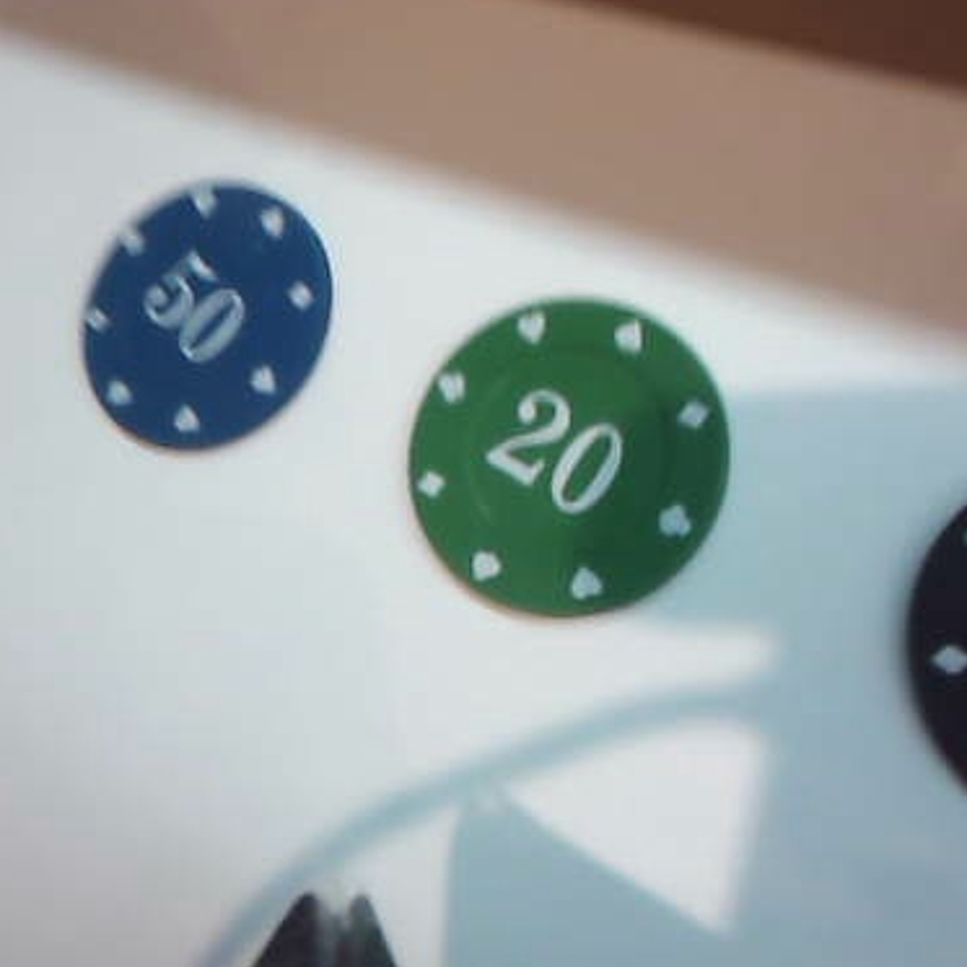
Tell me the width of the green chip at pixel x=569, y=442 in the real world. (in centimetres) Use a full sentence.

The width of the green chip at pixel x=569, y=442 is 3.8 cm.

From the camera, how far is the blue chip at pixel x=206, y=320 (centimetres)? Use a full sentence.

The camera is separated from the blue chip at pixel x=206, y=320 by 16.1 cm.

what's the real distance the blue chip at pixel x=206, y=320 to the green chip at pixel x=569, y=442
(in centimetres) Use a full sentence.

Measured point to point, the blue chip at pixel x=206, y=320 and the green chip at pixel x=569, y=442 are 5.5 cm apart.

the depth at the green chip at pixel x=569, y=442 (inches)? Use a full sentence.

The green chip at pixel x=569, y=442 appears at a camera distance of 5.5 in.

